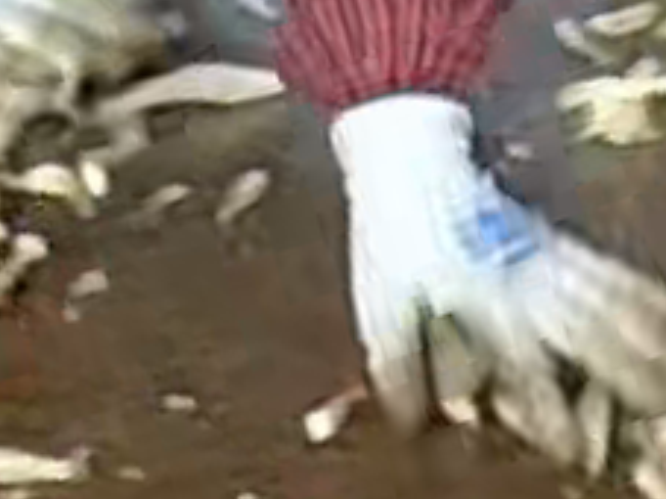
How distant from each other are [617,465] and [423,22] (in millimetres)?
210

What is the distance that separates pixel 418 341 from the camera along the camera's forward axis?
2.801ft

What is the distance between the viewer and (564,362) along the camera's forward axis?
83.8 centimetres

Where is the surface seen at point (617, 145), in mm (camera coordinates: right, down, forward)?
(134, -49, 950)

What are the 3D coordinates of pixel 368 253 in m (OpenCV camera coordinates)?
(0.015, 0.002, 0.863)

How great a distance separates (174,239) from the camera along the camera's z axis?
936 mm

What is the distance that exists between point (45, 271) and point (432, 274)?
0.601 feet

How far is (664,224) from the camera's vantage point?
947mm

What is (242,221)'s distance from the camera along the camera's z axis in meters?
0.940

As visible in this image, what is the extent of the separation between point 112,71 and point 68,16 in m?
0.033

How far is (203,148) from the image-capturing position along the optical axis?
3.128ft

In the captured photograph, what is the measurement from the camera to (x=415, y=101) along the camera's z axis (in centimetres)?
87.5

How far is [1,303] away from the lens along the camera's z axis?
2.996ft

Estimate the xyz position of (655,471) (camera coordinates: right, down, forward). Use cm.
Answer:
(13.2, 9.0, 82.4)

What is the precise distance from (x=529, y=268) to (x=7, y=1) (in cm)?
29.0

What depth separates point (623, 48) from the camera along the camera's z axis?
3.312ft
